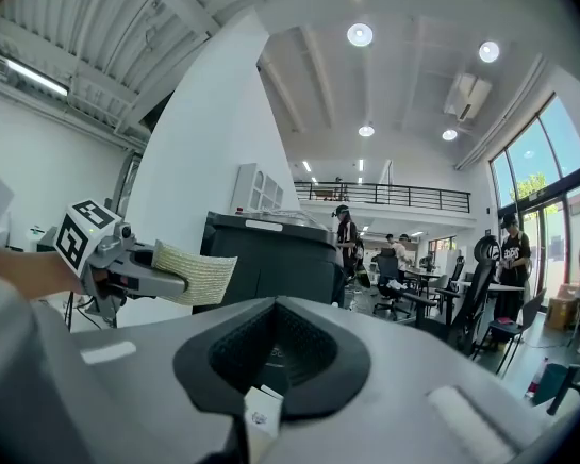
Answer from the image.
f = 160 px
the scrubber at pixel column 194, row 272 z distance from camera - 0.19m
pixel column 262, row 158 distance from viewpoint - 2.40m
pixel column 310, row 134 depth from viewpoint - 5.43m
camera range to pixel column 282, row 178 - 3.03m
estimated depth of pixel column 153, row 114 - 1.49m
